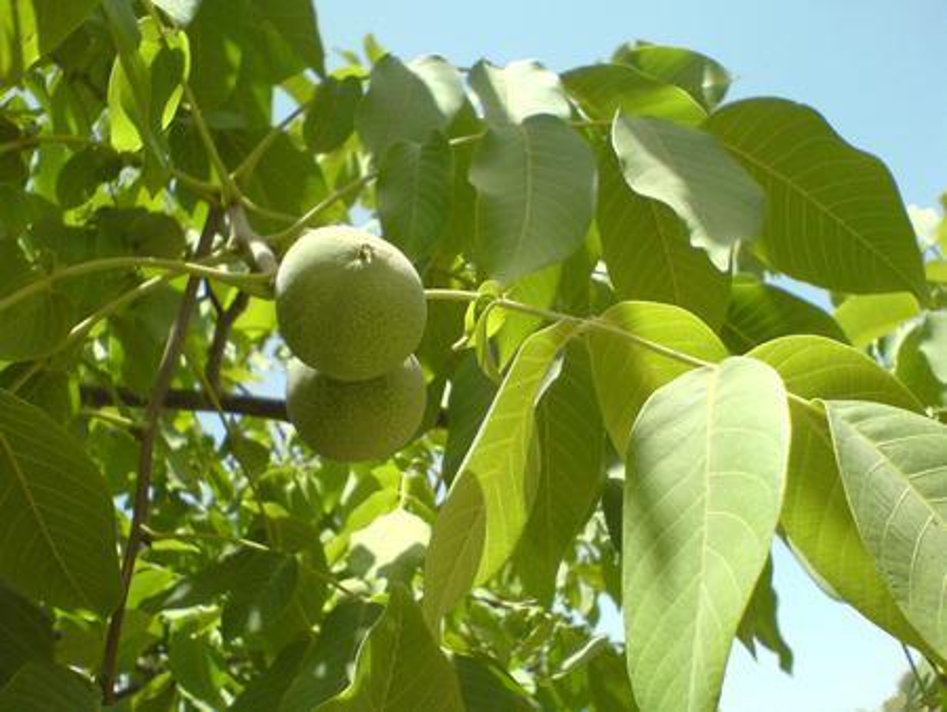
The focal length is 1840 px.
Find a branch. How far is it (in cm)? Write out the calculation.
Location: (146, 453)
Opposite edges: (104, 698), (213, 209)
Size in pixels = √((213 - 104)² + (698 - 209)²) = 501 px
Physical size ≈ 19.3 cm
Depth = focal length · physical size / size in pixels = 1840 · 19.3 / 501 = 70.9 cm
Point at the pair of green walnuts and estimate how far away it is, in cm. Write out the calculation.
Location: (352, 342)
Opposite edges: (339, 226), (363, 460)
Size in pixels = √((363 - 339)² + (460 - 226)²) = 235 px
Physical size ≈ 7.4 cm
Depth = focal length · physical size / size in pixels = 1840 · 7.4 / 235 = 57.9 cm
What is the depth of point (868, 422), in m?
0.49
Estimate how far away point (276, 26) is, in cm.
75.2
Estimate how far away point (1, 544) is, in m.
0.61
